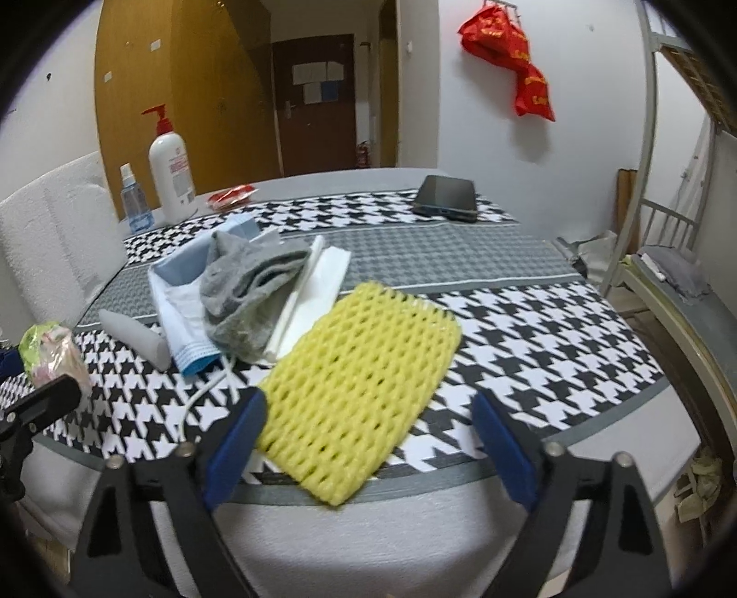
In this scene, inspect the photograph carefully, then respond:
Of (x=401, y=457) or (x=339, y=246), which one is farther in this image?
(x=339, y=246)

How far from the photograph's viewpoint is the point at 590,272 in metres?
1.33

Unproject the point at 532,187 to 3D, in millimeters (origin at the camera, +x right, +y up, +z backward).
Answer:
(892, 687, -1244)

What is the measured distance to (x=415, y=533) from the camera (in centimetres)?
8.1

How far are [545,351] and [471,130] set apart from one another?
1310mm

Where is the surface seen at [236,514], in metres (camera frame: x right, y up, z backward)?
(-0.054, -0.083, -0.084)

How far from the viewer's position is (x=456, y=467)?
10.2 centimetres

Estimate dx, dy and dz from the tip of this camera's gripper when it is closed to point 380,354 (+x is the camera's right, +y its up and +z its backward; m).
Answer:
(0.004, 0.017, -0.005)

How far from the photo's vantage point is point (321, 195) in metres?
0.37

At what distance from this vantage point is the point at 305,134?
3108mm

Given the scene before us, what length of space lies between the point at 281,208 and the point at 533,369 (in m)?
0.34

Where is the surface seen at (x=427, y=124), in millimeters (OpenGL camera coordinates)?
(297, 962, -1186)

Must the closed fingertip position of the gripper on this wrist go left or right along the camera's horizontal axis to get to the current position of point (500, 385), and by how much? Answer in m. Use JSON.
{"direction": "right", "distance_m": 0.067}

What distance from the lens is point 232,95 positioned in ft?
4.99

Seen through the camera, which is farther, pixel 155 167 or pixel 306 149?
pixel 306 149

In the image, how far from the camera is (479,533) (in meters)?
0.08

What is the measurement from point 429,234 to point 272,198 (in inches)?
9.84

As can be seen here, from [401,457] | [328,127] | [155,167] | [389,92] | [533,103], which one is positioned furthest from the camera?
[328,127]

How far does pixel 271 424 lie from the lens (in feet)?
0.36

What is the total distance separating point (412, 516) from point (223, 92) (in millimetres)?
2360

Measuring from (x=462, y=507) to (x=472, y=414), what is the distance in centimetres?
4.0

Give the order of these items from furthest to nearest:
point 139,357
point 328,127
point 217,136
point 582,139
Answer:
point 328,127, point 217,136, point 582,139, point 139,357

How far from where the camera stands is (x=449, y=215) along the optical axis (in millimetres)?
293

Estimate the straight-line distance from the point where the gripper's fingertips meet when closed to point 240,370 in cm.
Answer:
7.4

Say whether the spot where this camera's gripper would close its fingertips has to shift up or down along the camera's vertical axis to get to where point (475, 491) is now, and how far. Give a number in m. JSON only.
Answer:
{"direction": "down", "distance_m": 0.036}

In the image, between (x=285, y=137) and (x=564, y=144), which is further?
(x=285, y=137)

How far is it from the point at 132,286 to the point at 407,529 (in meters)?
0.32
